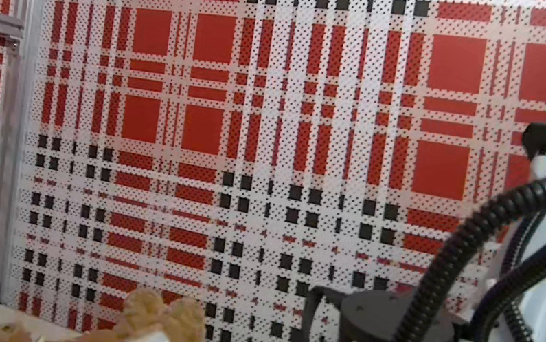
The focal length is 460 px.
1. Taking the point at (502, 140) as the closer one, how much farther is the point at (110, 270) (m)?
Around 0.135 metres, I think.
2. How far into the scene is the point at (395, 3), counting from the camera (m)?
Depth: 0.680 metres.
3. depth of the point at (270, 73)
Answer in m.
Around 0.722 metres.
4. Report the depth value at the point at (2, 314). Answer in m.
Its depth is about 0.737 metres.
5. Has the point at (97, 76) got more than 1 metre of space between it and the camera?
No.
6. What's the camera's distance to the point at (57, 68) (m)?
Approximately 0.796 metres.
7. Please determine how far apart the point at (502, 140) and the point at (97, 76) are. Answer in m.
Best guess: 0.642 metres.
